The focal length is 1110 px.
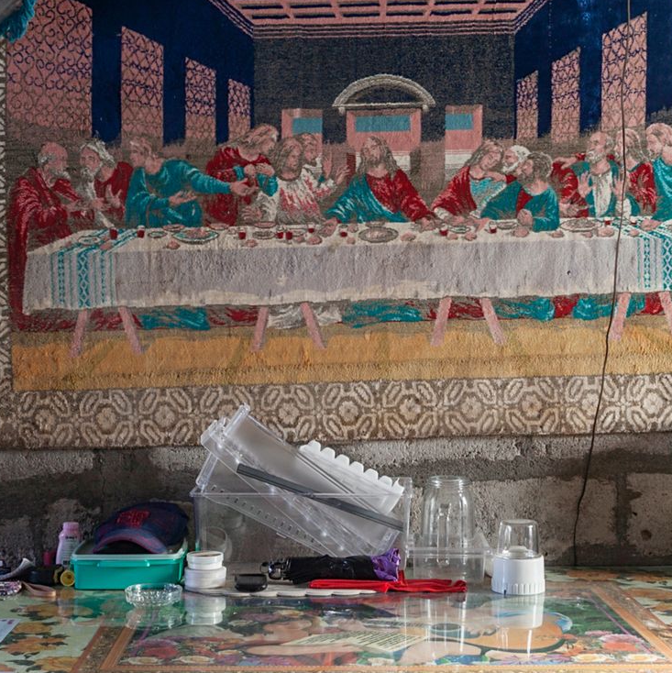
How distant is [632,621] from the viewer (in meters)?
2.17

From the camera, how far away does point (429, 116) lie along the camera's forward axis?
2.63m

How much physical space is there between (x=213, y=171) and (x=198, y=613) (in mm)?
1037

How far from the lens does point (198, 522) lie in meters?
2.47

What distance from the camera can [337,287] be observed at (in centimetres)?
265

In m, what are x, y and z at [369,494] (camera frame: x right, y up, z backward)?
(0.07, -0.34, -2.42)

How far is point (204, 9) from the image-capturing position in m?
2.62

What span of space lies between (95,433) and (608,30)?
5.09 feet

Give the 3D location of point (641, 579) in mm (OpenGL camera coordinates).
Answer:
(686, -543, -2492)

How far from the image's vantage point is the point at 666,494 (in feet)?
8.71

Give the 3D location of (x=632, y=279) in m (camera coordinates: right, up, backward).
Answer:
(0.71, 0.14, -2.63)

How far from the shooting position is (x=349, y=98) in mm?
2632

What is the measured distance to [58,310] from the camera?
2.66 m

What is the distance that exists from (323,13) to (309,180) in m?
0.40

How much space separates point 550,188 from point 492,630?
107cm

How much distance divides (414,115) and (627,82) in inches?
20.3

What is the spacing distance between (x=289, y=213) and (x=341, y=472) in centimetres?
65

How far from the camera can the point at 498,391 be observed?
2.65 m
